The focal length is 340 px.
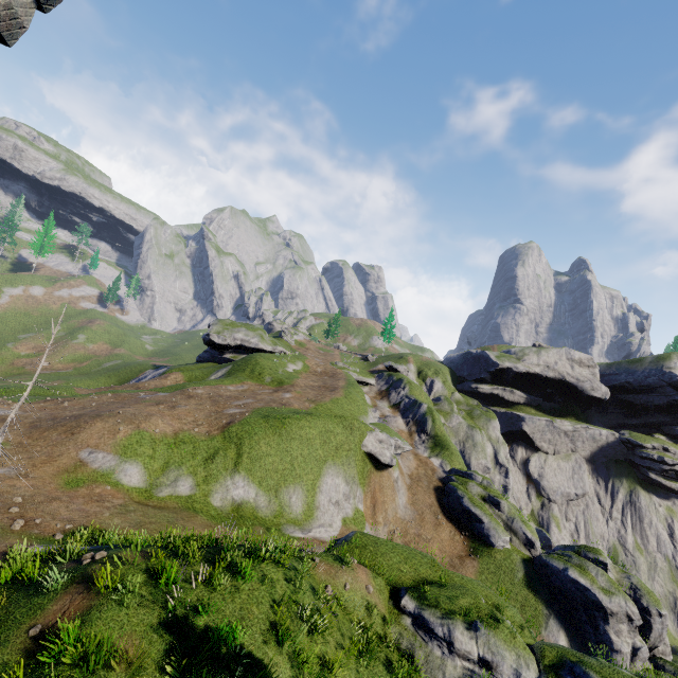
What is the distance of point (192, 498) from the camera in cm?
2081

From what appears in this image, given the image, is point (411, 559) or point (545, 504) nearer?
point (411, 559)

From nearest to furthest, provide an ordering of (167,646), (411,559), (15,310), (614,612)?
(167,646) < (411,559) < (614,612) < (15,310)

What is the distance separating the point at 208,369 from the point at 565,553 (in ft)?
137

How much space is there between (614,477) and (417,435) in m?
39.0

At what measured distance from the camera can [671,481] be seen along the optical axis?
52531 mm

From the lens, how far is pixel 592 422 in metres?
64.1

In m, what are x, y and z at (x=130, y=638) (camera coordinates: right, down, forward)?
(-4.99, 7.18, 8.13)

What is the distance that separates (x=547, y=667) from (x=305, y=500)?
15323mm

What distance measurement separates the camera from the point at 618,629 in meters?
20.8

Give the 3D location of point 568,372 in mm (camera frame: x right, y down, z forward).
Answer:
(40086, 5832, 59250)

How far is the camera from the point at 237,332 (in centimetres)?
5381

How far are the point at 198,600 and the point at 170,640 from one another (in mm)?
1138

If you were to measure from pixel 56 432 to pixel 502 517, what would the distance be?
3336 centimetres

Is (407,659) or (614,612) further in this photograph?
(614,612)

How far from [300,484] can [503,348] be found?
63.3 m

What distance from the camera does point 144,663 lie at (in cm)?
741

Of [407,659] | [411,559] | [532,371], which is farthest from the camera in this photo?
[532,371]

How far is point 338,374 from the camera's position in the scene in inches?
1928

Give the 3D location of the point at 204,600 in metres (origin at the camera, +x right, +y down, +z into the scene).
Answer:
(-3.66, 7.14, 9.27)

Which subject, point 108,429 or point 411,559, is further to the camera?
point 108,429

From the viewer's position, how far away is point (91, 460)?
65.1ft

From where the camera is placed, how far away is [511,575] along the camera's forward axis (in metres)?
24.5
